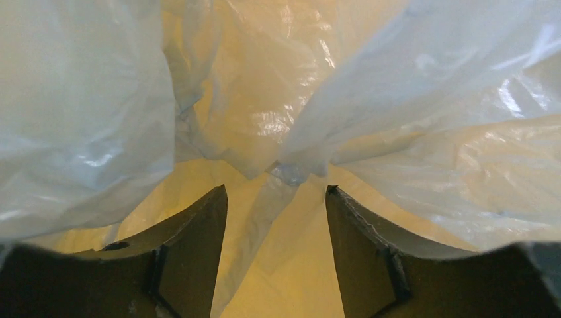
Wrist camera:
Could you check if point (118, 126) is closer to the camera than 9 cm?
No.
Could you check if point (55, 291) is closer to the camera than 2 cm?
No.
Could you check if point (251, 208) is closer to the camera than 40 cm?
Yes.
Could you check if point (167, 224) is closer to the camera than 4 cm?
No.
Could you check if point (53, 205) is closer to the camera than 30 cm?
Yes.
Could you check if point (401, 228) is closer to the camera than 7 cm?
No.
